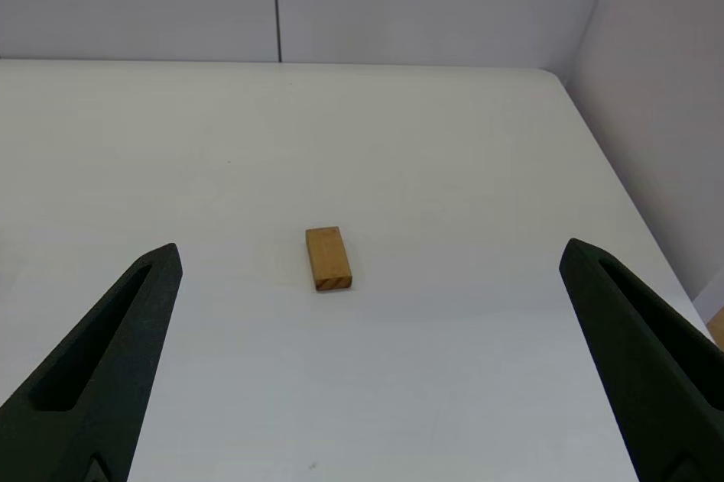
the flat rectangular block depth (from camera) ... 39.9 centimetres
width of the flat rectangular block in scene ... 3.1 centimetres
